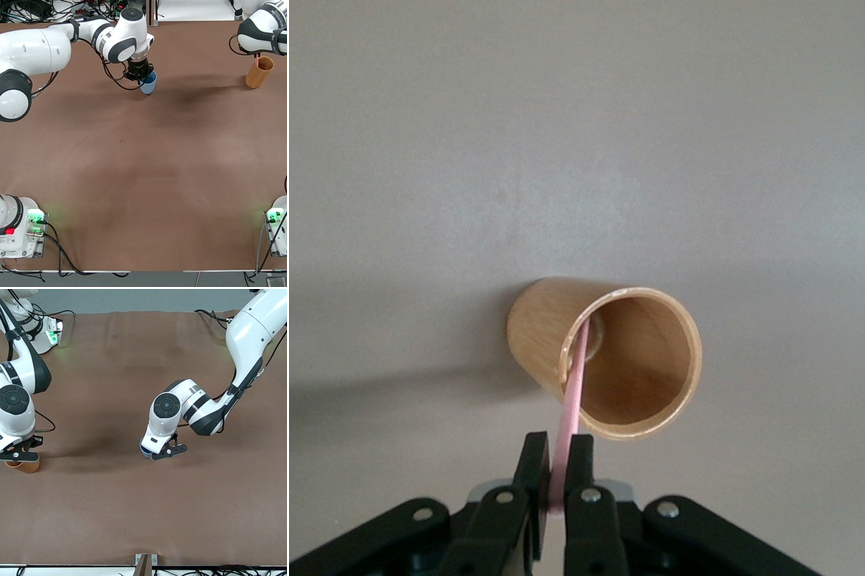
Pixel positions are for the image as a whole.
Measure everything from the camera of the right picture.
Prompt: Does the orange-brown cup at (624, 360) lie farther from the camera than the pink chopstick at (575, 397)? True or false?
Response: true

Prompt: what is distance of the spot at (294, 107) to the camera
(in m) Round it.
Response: about 0.28 m

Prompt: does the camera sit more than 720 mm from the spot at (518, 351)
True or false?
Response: false

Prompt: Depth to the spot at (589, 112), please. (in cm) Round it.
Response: about 34 cm

